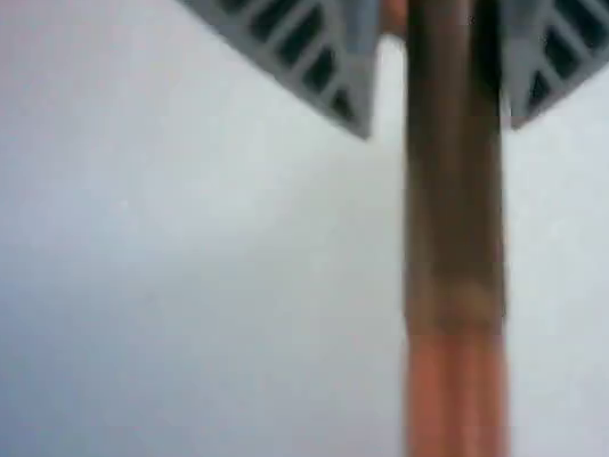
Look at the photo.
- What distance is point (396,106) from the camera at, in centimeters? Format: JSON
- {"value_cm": 14.1}
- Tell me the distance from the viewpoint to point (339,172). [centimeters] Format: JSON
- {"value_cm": 15.1}
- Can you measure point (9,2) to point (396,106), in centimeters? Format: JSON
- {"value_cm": 10.6}
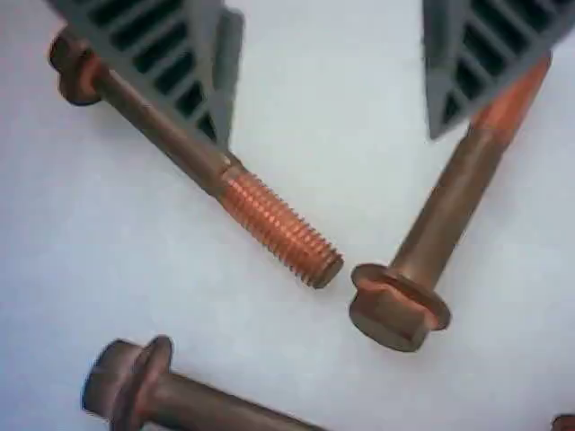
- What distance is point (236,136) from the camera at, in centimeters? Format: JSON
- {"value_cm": 17.4}
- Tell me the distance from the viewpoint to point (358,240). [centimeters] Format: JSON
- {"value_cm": 17.8}
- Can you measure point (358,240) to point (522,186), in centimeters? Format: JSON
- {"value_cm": 6.9}
